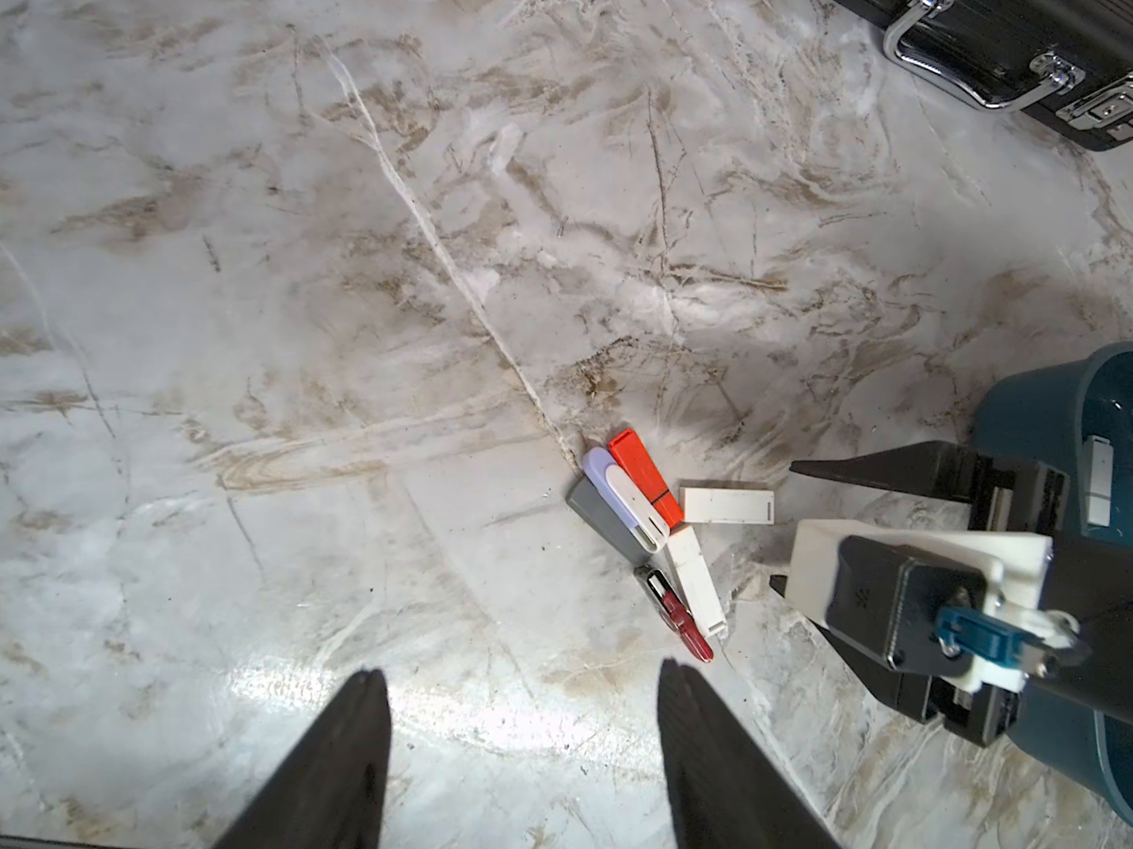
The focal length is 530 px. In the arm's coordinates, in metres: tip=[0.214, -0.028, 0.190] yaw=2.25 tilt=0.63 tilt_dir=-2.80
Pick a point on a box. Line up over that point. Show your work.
Box: pixel (1035, 408)
Going straight down, the gripper lands at: (444, 538)
Offset right in the picture ≈ 0.328 m
Offset up in the picture ≈ 0.062 m
Picture right, in the arm's axes = (cos(yaw), sin(yaw)) = (cos(2.25), sin(2.25)) = (-0.628, 0.778)
Picture up, in the arm's axes = (-sin(yaw), cos(yaw)) = (-0.778, -0.628)
Move = offset right * picture right + offset up * picture up = 0.328 * (-0.628, 0.778) + 0.062 * (-0.778, -0.628) = (-0.254, 0.216) m
Target = tip + move = (0.214, -0.028) + (-0.254, 0.216) = (-0.040, 0.188) m
Length of the move = sqrt((-0.254)^2 + 0.216^2) = 0.333 m
Lined up before moving (within 0.02 m)? 0.333 >= 0.02, so no
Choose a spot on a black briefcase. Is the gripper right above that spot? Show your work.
Black briefcase: pixel (1009, 6)
Going straight down, the gripper lands at: (444, 538)
Offset right in the picture ≈ 0.319 m
Offset up in the picture ≈ 0.282 m
Picture right, in the arm's axes = (cos(yaw), sin(yaw)) = (cos(2.25), sin(2.25)) = (-0.628, 0.778)
Picture up, in the arm's axes = (-sin(yaw), cos(yaw)) = (-0.778, -0.628)
Move = offset right * picture right + offset up * picture up = 0.319 * (-0.628, 0.778) + 0.282 * (-0.778, -0.628) = (-0.420, 0.071) m
Target = tip + move = (0.214, -0.028) + (-0.420, 0.071) = (-0.206, 0.043) m
Length of the move = sqrt((-0.420)^2 + 0.071^2) = 0.426 m
Lined up (within 0.02 m)? 0.426 >= 0.02, so no
